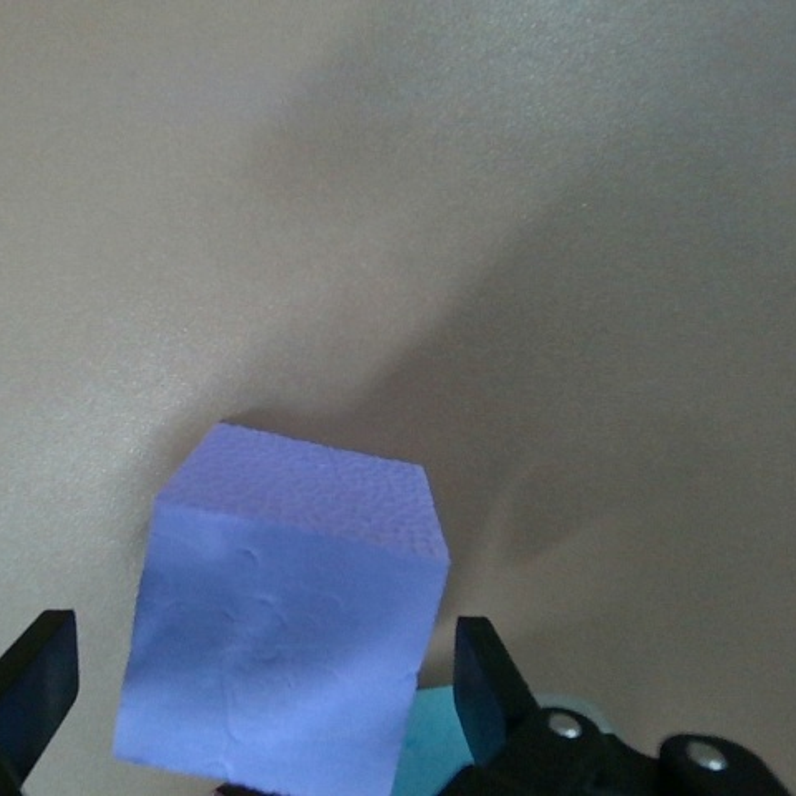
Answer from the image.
Where does the light blue cube at pixel (x=435, y=737) sit, left or right, with respect to the gripper?
=> right
Need the left-right offset of the purple block at pixel (x=284, y=614) wrt the fingertips. Use centimeters. Leave out the unit. Positive means right.
=> +0.6
